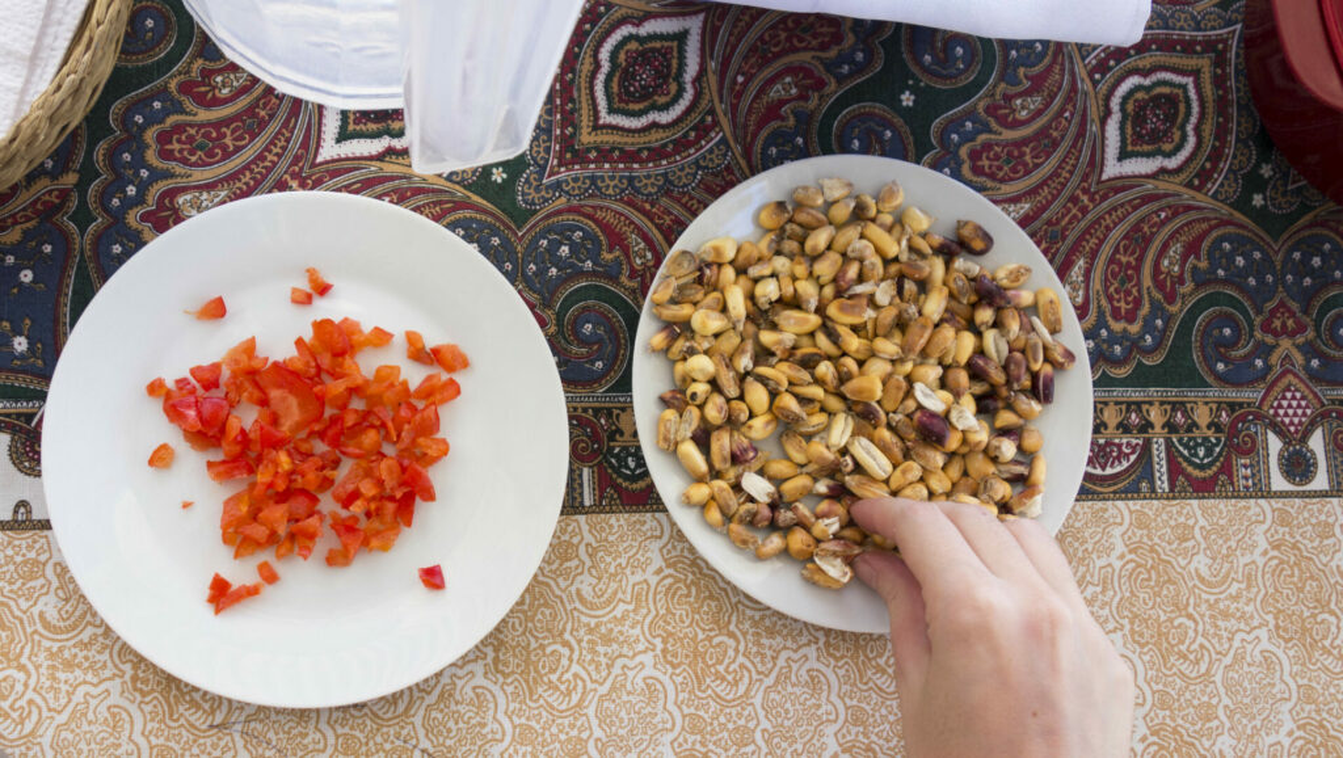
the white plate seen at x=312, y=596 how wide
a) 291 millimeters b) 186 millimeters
b
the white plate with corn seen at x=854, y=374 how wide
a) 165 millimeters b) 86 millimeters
a
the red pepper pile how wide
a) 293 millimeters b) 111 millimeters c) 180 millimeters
b
